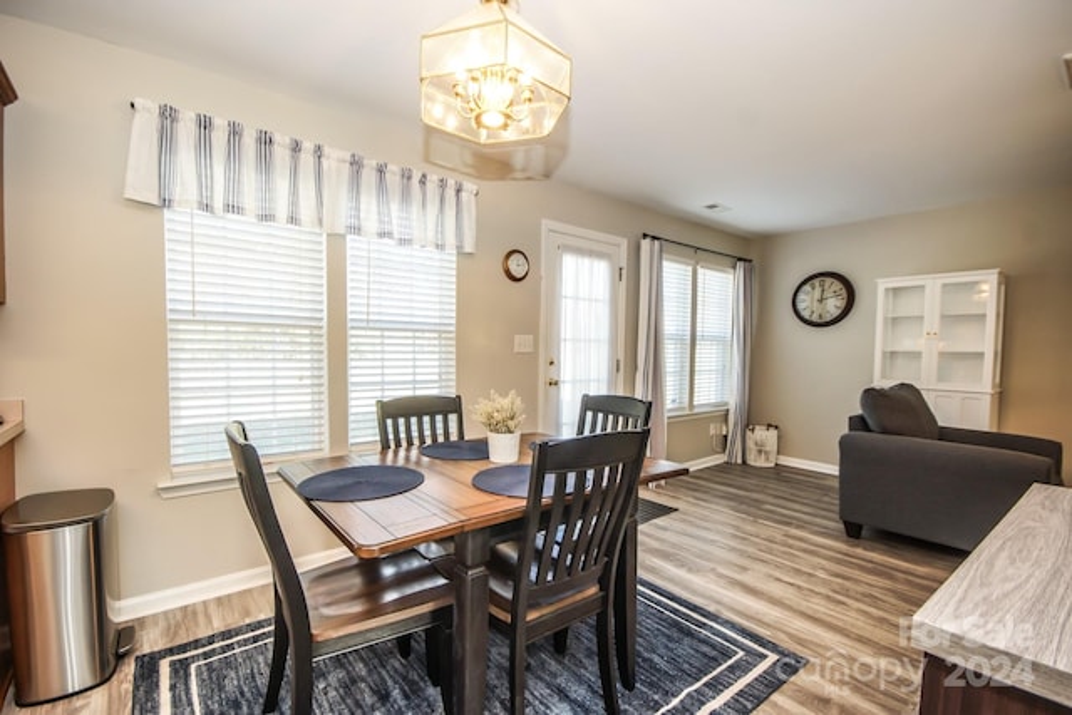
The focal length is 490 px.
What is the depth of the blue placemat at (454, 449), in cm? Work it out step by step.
Edges: (420, 452), (488, 449)
Actual span ~ 30.1 cm
Span in pixels = sqrt((488 - 420)**2 + (452 - 449)**2) = 68 px
Depth = focal length * actual span / span in pixels = 490 * 30.1 / 68 = 216.9 cm
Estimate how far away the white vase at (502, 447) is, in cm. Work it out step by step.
Edges: (487, 447), (520, 447)
Actual span ~ 13.3 cm
Span in pixels = 520 - 487 = 33 px
Depth = focal length * actual span / span in pixels = 490 * 13.3 / 33 = 197.5 cm
